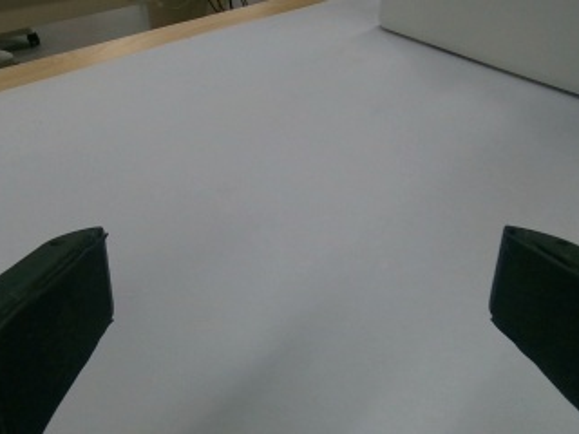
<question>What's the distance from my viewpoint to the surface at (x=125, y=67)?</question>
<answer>346 mm</answer>
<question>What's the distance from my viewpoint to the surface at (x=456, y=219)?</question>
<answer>236 mm</answer>
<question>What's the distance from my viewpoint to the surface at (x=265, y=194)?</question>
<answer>238 mm</answer>
